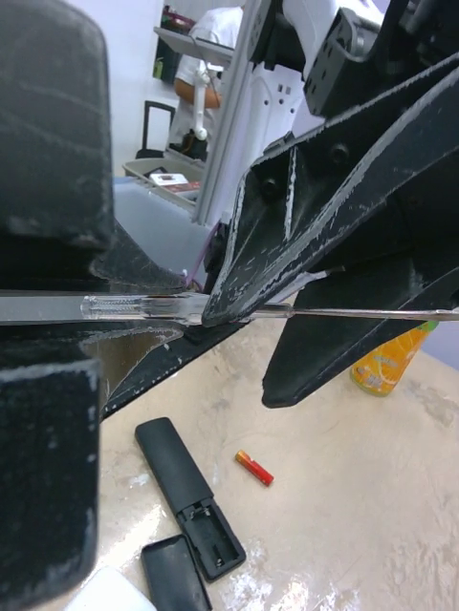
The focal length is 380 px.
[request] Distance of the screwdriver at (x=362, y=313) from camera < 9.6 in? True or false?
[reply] true
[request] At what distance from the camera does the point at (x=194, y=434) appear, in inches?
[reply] Estimated at 15.5 in.
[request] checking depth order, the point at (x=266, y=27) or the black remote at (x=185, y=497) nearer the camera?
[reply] The nearer one is the black remote at (x=185, y=497).
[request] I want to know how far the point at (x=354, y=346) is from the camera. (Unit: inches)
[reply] Maybe 5.0 in.
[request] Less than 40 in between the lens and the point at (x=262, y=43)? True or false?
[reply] true
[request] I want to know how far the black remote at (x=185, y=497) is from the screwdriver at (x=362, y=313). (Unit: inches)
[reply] I get 10.2 in.
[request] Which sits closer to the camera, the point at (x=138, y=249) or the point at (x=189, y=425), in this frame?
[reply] the point at (x=138, y=249)
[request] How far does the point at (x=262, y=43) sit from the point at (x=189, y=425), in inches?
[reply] Looks like 17.4 in.
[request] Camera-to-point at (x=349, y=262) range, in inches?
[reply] 6.5 in.
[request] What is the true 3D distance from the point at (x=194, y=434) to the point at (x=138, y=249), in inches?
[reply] About 13.0 in.
